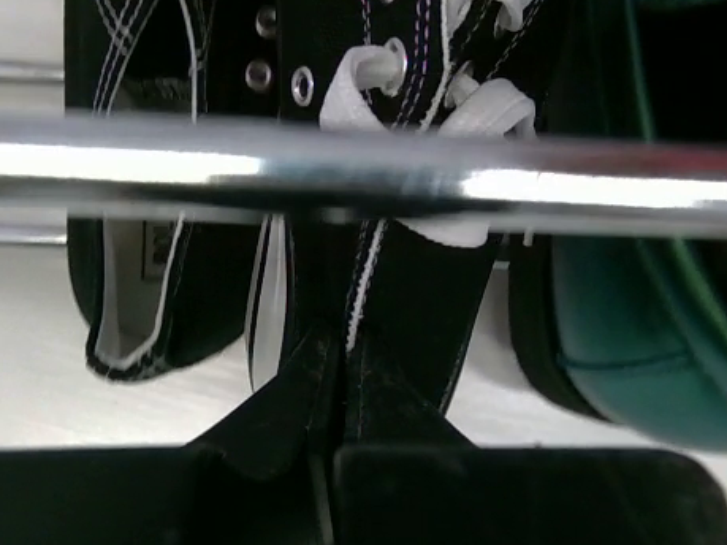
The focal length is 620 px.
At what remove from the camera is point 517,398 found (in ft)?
0.828

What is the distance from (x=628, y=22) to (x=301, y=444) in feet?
0.419

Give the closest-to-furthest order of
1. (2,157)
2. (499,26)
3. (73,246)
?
(2,157)
(499,26)
(73,246)

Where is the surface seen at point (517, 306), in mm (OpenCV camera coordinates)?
(53, 12, 211)

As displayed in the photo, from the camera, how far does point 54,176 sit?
0.071 m

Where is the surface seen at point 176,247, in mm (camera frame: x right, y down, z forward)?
(-49, -6, 163)

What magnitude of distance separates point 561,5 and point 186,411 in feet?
0.642

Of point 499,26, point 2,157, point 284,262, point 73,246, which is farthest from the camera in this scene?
point 73,246

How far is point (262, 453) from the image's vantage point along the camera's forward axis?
75 millimetres

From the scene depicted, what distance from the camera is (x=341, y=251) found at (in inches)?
4.98

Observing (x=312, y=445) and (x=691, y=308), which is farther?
(x=691, y=308)

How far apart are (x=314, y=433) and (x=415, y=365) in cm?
5.7

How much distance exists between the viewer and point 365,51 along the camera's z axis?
11.5cm

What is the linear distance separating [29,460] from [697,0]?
173mm

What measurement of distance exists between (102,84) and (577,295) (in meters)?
0.143

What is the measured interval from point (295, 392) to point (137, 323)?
0.273 ft

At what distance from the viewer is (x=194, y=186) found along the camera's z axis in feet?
0.241

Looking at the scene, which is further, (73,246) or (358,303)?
(73,246)

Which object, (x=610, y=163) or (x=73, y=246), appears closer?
(x=610, y=163)

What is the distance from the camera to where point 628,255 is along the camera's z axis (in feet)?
0.492

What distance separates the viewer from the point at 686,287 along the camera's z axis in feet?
0.441

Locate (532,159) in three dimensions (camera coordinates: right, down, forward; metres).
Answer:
(0.021, -0.014, 0.076)

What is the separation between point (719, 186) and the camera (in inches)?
2.95
